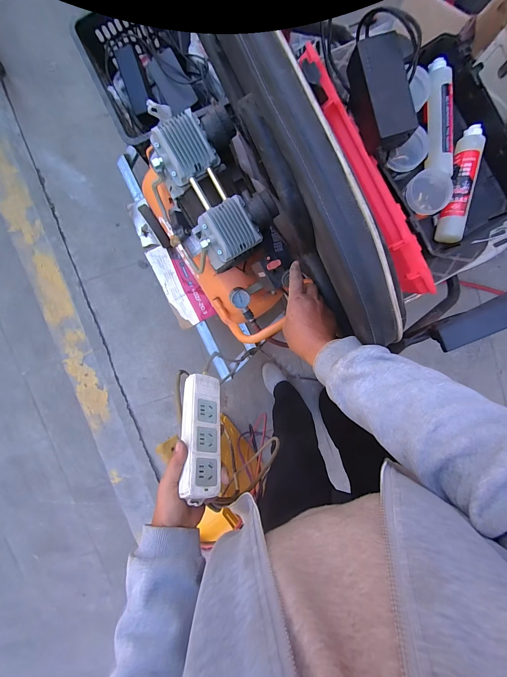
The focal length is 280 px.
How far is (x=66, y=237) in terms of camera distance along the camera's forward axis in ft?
3.708

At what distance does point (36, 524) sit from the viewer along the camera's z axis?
3.878 feet

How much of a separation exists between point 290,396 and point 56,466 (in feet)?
3.273

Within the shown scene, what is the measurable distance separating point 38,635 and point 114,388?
133.5 centimetres

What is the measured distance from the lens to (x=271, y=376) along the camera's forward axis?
1158mm

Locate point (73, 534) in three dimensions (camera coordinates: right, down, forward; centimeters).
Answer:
(-79.5, 86.8, 125.1)

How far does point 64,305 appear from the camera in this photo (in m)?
1.145

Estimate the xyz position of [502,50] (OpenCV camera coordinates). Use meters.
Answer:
(0.576, -0.666, 0.653)

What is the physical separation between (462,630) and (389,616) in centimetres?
3.6

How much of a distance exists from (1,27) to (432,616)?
190.3cm

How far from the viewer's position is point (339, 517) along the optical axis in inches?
9.38

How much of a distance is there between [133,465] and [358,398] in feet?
3.994

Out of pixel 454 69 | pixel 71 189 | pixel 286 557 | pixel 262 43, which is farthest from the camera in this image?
pixel 71 189

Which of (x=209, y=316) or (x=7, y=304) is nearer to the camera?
(x=209, y=316)

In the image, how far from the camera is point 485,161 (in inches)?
22.64

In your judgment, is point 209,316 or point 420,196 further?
point 209,316

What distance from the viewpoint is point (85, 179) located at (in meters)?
1.111

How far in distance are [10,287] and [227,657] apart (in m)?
1.407

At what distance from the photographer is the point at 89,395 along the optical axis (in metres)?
1.176

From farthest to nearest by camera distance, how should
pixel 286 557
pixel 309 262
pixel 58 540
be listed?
1. pixel 58 540
2. pixel 309 262
3. pixel 286 557

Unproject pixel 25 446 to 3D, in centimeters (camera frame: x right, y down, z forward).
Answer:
(-92.7, 43.9, 114.8)

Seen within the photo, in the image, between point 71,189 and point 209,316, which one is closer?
point 209,316

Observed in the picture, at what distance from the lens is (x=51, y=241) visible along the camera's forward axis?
112.2cm
